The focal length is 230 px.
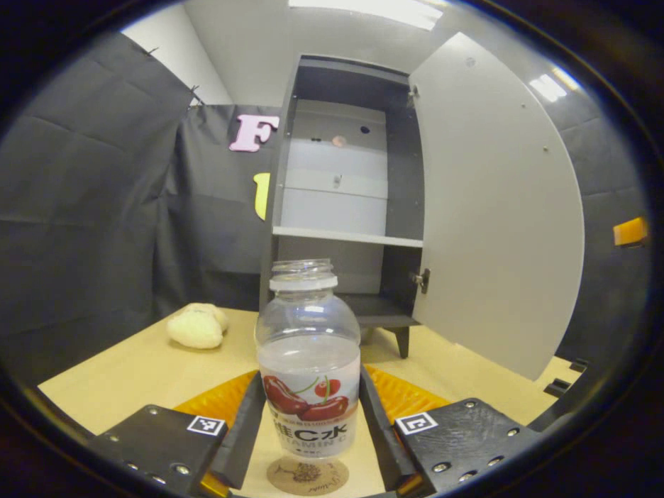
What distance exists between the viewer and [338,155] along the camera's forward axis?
594mm

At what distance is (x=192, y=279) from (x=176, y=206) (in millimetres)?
347

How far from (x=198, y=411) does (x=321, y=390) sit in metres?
0.055

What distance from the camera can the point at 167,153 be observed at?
0.744 metres

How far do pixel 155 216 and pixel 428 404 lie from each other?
1030mm

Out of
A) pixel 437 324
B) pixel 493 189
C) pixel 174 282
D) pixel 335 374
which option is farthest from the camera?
pixel 174 282

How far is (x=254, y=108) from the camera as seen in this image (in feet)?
2.906

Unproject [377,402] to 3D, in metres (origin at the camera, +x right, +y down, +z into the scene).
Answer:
(0.024, 0.079, 0.081)

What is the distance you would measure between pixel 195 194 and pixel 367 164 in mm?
679

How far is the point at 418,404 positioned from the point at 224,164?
41.13 inches

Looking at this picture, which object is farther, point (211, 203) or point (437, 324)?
point (211, 203)

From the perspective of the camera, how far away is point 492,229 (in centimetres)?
24.1

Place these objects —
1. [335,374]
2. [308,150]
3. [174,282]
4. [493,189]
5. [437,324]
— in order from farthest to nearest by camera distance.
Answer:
[174,282]
[308,150]
[437,324]
[493,189]
[335,374]

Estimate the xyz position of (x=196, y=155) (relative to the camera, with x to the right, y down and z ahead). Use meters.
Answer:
(-0.586, -0.484, 0.796)

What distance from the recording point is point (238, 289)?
2.636 ft

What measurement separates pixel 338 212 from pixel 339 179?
0.105 metres

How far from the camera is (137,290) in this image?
64.5 cm

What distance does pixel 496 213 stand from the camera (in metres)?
0.233

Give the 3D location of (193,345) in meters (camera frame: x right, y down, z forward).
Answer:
(-0.271, 0.220, 0.353)

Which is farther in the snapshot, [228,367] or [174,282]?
[174,282]

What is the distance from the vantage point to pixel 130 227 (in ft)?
1.997

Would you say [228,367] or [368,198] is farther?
[368,198]

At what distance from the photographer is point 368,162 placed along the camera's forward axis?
62.4 cm
